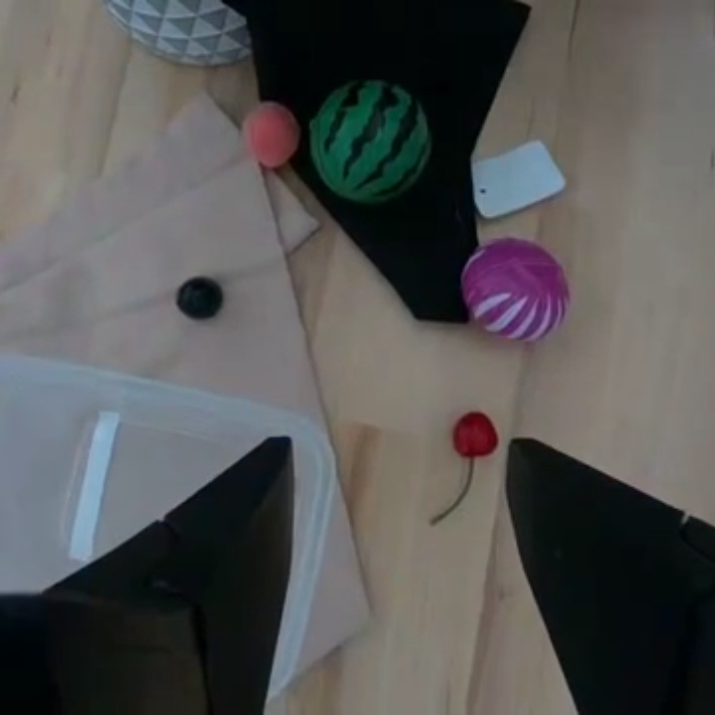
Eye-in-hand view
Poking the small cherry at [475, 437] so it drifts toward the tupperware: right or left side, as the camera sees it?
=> right
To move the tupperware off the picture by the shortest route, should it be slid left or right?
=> left
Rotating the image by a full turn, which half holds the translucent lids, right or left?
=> left
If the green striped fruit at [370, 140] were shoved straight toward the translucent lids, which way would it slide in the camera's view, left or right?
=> left
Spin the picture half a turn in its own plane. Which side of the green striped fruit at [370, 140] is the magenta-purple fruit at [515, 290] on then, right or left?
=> left
